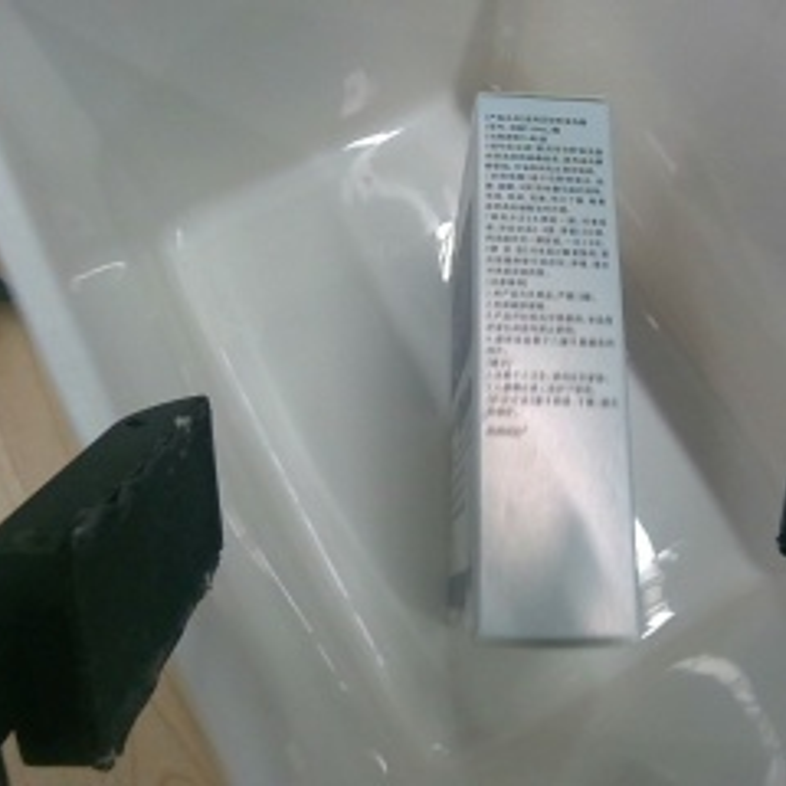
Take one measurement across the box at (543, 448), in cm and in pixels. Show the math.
True span ≈ 13.3 cm
Edges: (543, 99), (543, 640)
Apparent span = 640 − 99 = 541 px
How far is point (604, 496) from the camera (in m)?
0.158
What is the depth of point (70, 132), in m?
0.208
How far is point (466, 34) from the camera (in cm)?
26.7
